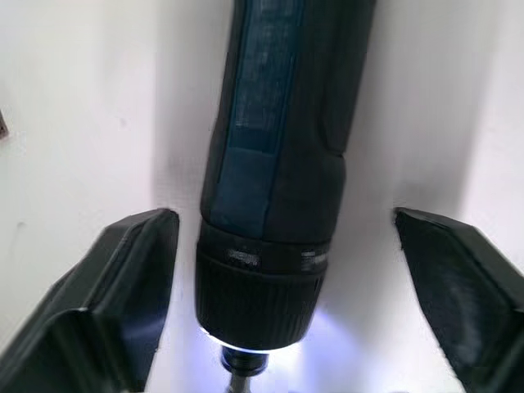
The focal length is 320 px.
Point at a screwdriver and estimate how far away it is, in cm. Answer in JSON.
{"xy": [278, 156], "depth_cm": 7.8}
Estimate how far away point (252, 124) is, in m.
0.08
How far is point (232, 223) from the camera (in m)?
0.08
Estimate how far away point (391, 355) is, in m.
0.10
